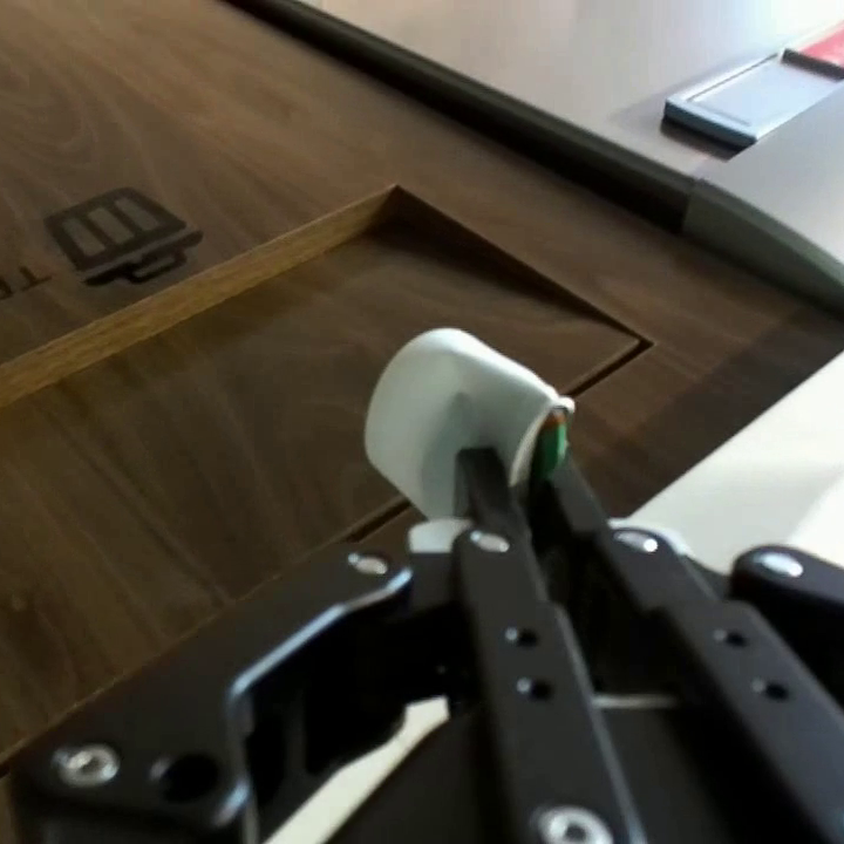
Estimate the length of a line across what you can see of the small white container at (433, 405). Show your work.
Actual span ~ 3.5 cm
Edge pixels: (400, 492), (509, 359)
Apparent span = sqrt((509 - 400)**2 + (492 - 359)**2) = 172 px
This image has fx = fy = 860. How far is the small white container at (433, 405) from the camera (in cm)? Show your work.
Depth = focal length * actual span / apparent span = 860 * 3.5 / 172 = 17.5 cm
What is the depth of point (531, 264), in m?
0.367
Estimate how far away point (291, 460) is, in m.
0.306
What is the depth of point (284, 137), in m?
0.452
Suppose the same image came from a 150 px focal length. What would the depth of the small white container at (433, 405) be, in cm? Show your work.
Depth = focal length * actual span / apparent span = 150 * 3.5 / 172 = 3.1 cm
